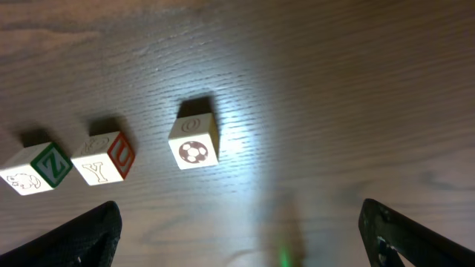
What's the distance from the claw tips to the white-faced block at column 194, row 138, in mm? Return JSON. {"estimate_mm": 84}
